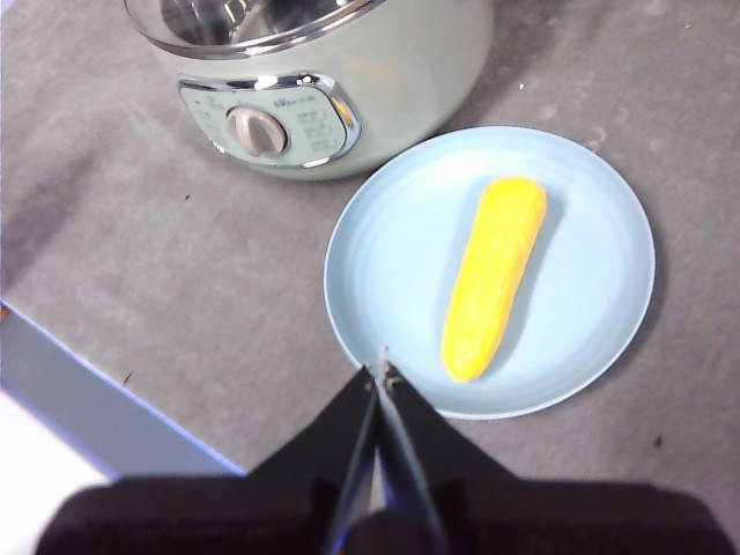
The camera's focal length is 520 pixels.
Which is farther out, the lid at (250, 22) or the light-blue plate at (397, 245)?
The lid is deeper.

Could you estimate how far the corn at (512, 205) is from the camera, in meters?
Looks like 0.316 meters.

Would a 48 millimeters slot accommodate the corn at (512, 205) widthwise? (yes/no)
Yes.

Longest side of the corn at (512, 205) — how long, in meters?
close to 0.132 meters

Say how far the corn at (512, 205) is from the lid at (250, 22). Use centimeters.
About 28.6 centimeters apart.

